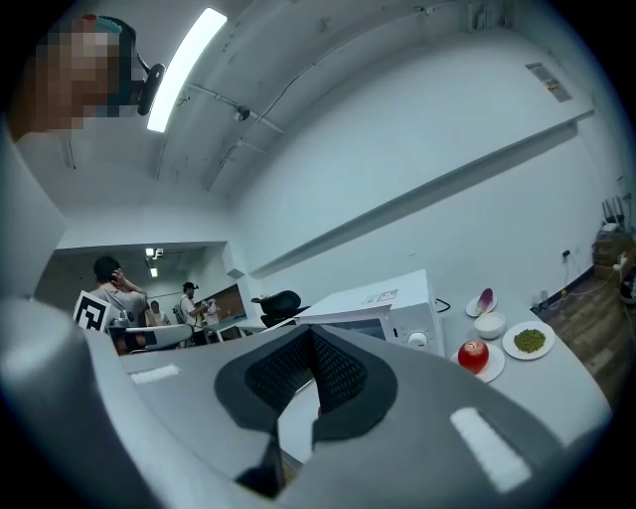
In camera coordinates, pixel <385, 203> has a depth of 117 centimeters.
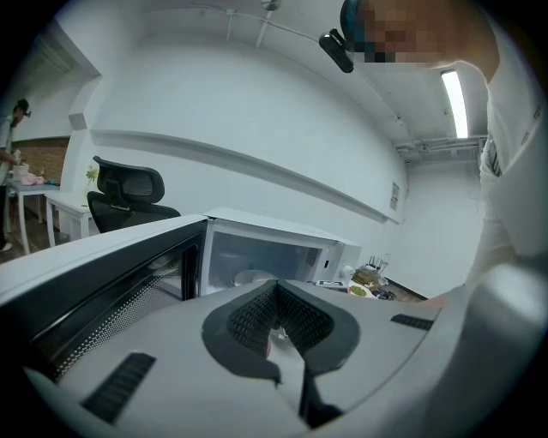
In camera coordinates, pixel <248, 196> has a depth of 134 centimeters.
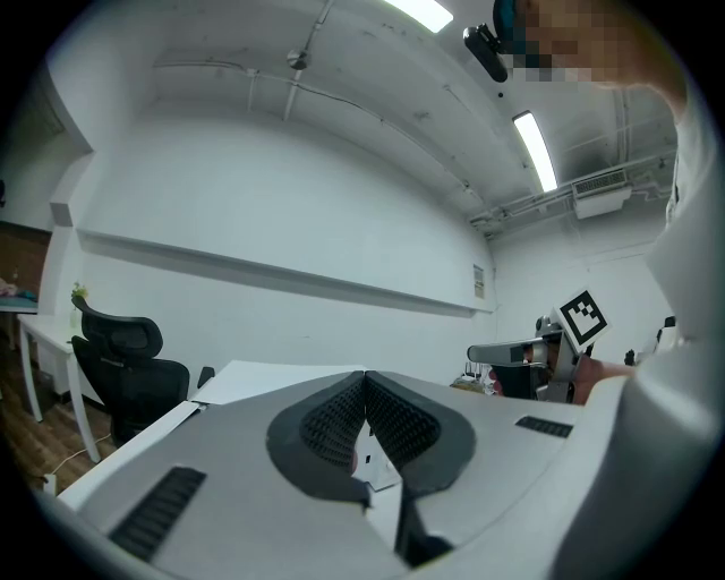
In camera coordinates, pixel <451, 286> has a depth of 209 centimeters.
